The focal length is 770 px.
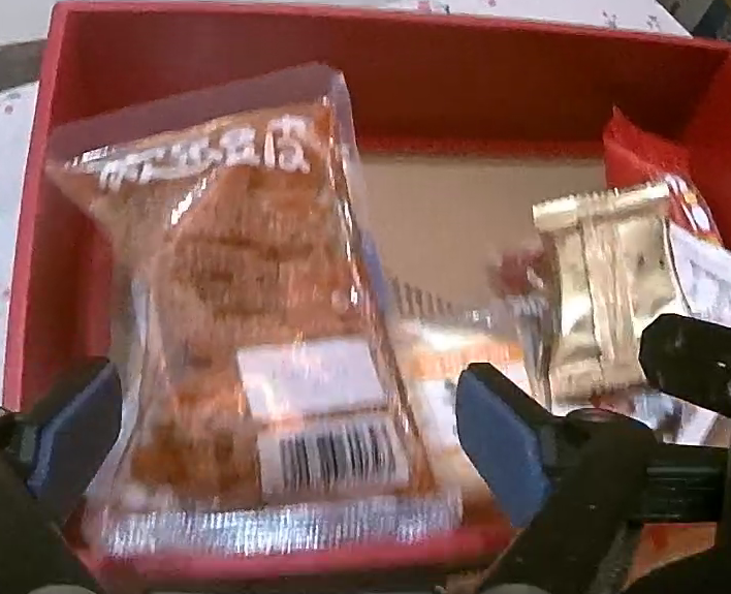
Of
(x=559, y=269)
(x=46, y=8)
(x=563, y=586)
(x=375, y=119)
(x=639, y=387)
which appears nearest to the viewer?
(x=563, y=586)

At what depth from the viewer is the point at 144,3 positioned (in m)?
0.243

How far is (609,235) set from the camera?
0.254 m

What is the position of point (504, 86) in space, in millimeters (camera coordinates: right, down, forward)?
(57, -84, 301)

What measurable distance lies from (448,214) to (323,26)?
9.2cm

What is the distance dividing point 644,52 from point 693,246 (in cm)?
8.8

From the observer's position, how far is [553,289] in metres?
0.256

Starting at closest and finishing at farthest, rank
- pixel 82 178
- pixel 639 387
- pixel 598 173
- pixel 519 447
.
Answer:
pixel 519 447, pixel 82 178, pixel 639 387, pixel 598 173

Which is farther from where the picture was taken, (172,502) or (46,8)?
(46,8)

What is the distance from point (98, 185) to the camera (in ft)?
0.629

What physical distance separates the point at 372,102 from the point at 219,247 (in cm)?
13.1

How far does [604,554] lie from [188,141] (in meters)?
0.163

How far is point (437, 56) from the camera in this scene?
28.2 centimetres

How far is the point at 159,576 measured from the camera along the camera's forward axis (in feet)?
0.530

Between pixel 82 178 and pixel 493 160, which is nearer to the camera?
pixel 82 178

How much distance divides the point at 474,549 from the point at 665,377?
0.197 feet

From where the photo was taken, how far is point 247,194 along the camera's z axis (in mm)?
201

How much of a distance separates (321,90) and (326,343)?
0.256ft

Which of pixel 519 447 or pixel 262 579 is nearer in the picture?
pixel 519 447

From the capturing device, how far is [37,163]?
20.2 cm

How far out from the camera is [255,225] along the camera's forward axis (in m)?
0.199

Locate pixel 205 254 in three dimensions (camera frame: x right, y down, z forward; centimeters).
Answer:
(-3.9, -1.0, 18.8)

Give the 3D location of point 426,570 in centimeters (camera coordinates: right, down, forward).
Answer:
(1.7, 7.2, 19.4)
